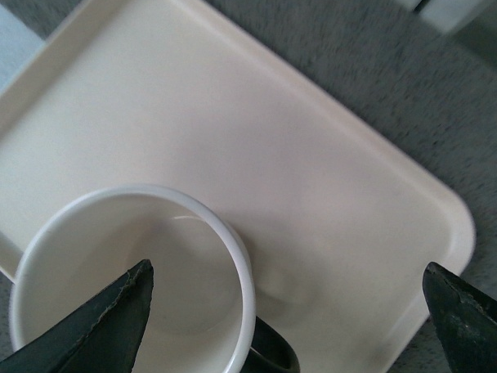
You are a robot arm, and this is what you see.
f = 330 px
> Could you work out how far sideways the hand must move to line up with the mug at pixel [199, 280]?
4.9cm to the left, approximately.
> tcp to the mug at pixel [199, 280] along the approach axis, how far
8.1cm in the pointing direction.
